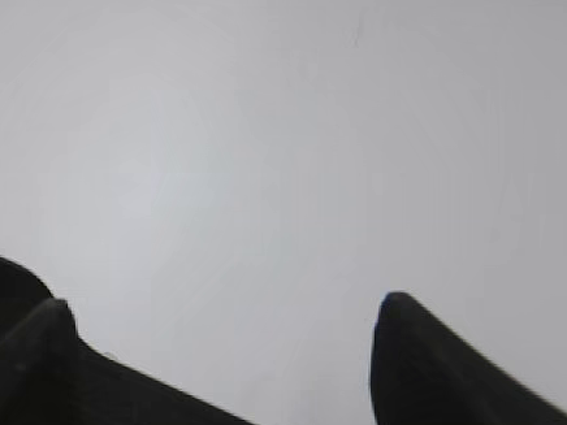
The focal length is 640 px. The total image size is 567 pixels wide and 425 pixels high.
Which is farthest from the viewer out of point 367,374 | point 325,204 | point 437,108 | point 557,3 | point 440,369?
point 557,3

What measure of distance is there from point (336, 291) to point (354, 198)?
5.4 centimetres

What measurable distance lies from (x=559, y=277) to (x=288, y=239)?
142 millimetres

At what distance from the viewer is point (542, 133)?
375 mm

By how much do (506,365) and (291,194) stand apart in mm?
137

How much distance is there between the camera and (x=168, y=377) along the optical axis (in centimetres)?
30.6

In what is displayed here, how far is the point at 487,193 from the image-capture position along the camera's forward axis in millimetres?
358

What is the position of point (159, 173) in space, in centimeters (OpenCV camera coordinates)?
(-6.8, -2.1, 34.4)

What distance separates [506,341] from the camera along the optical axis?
329 millimetres

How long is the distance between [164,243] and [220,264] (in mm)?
31

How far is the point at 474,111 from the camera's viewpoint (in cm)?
37.6

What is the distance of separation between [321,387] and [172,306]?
0.275ft

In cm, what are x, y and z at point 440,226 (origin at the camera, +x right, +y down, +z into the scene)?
(8.3, 0.8, 34.8)

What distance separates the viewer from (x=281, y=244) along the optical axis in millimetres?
336

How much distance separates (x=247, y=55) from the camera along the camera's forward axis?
376mm

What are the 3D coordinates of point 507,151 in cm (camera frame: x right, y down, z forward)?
(12.5, -3.4, 36.9)

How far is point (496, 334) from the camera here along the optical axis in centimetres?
33.0

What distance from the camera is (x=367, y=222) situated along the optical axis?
1.132ft

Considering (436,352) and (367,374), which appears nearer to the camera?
(436,352)

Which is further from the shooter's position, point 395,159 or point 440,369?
point 395,159

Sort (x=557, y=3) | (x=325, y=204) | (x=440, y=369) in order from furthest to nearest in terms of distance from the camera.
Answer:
(x=557, y=3) > (x=325, y=204) > (x=440, y=369)

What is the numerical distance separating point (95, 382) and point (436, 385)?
939 millimetres

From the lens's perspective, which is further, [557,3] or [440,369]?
[557,3]
